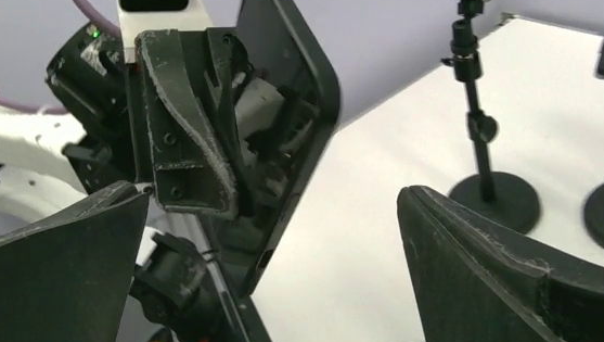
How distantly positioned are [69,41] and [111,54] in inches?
1.08

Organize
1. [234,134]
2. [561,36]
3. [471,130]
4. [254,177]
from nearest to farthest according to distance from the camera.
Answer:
1. [254,177]
2. [234,134]
3. [471,130]
4. [561,36]

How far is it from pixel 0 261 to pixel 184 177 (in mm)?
168

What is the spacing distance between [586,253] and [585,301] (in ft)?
1.711

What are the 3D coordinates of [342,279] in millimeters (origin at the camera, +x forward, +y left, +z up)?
(611, -50, -137)

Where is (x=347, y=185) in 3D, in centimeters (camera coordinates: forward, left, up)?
(74.1, -7.0, -2.1)

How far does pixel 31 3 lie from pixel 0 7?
0.040 m

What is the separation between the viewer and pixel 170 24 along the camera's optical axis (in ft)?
0.866

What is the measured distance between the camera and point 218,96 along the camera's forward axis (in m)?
0.240

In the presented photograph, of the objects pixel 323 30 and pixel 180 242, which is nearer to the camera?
pixel 180 242

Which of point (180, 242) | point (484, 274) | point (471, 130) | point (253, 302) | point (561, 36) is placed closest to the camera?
point (484, 274)

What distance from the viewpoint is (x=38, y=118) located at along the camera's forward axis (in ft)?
1.341

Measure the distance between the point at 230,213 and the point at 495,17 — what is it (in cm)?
93.7

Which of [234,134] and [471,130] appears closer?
[234,134]

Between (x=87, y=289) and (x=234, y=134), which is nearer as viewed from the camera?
(x=87, y=289)

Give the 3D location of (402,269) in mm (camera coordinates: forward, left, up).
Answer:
(587, -122, -119)

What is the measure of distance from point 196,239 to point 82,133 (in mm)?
388

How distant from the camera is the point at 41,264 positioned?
8.4cm

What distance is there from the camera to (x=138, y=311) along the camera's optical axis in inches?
27.94

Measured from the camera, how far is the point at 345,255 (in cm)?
63.7

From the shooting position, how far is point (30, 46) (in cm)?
64.0

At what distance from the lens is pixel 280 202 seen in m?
0.166

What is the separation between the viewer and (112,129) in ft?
1.091
